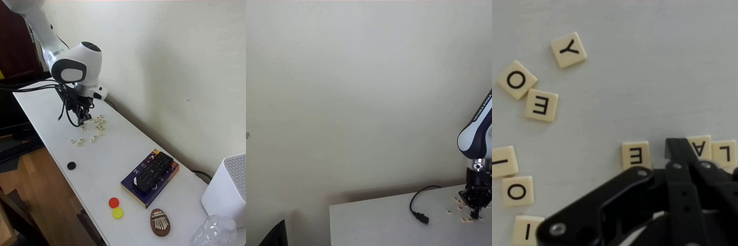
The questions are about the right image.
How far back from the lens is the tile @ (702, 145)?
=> 7 inches
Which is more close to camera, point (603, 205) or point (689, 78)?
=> point (603, 205)
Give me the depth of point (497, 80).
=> 6 inches
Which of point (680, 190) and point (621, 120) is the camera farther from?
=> point (621, 120)
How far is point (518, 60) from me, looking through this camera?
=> 7 inches
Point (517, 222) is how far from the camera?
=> 7 inches
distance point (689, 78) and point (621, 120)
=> 2 inches
